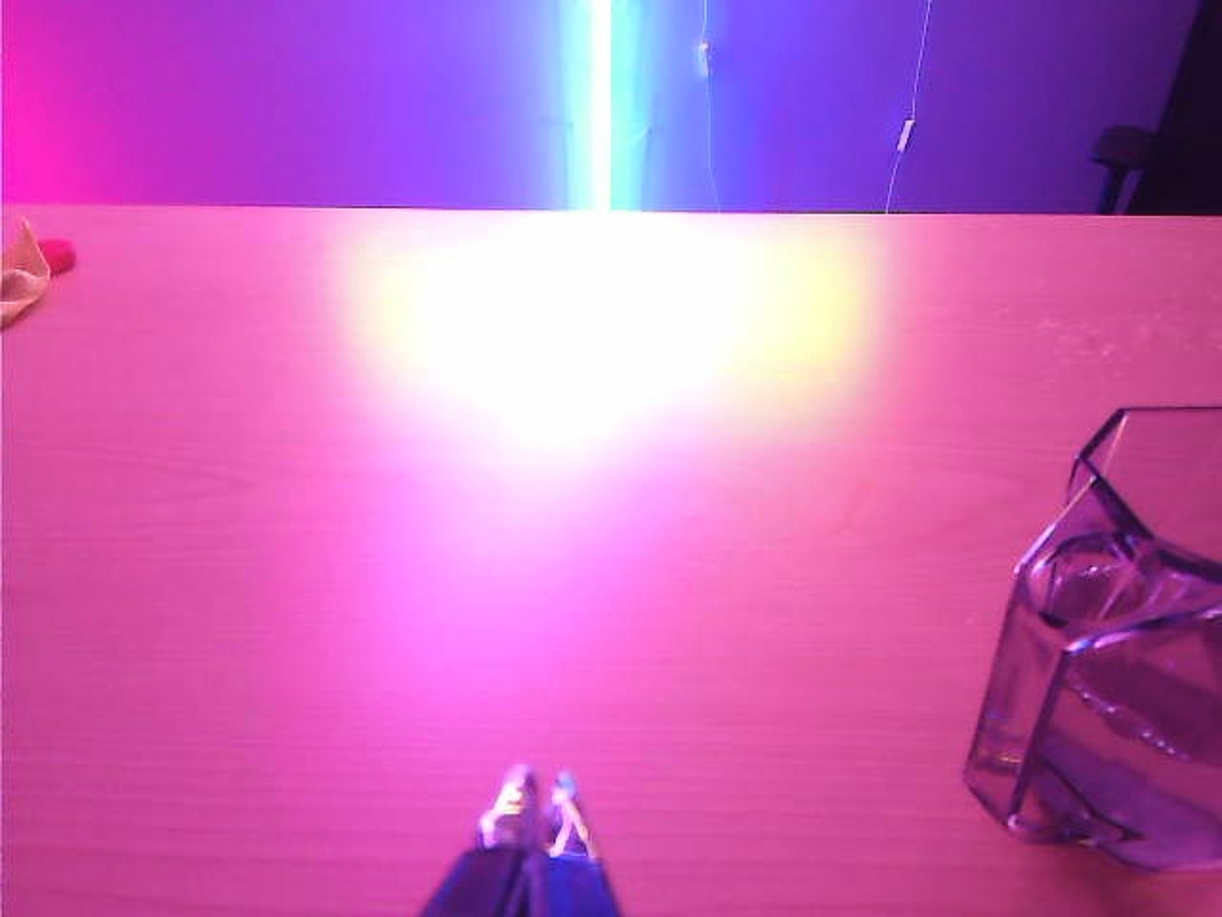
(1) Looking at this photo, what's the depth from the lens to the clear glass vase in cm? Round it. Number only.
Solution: 20
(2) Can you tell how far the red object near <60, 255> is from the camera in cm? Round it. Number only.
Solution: 57
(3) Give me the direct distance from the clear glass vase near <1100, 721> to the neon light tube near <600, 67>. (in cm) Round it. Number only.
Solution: 172
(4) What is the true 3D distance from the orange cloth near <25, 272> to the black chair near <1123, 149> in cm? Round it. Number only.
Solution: 151
